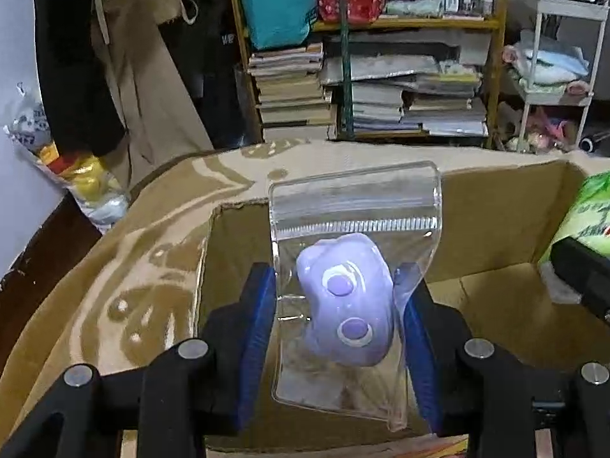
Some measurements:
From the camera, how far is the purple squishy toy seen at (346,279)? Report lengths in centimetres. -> 10.8 centimetres
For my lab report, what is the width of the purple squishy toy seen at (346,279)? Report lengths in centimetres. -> 2.3 centimetres
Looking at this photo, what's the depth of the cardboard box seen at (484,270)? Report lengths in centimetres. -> 30.1 centimetres
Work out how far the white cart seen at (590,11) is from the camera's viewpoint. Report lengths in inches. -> 27.7 inches
